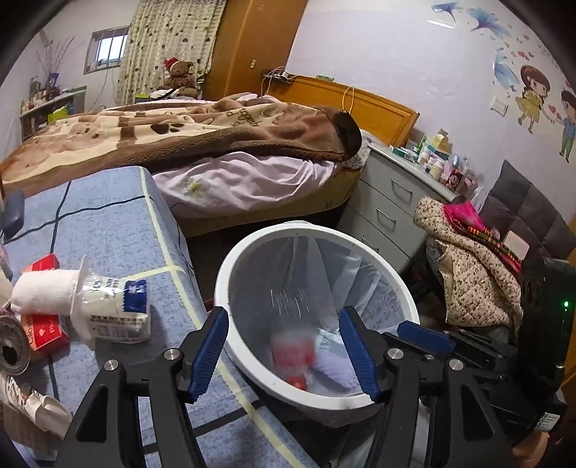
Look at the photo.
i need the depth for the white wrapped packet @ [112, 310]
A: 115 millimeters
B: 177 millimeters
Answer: A
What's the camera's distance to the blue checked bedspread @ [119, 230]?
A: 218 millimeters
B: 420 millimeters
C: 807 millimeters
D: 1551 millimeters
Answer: A
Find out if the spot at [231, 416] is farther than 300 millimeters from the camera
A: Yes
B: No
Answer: B
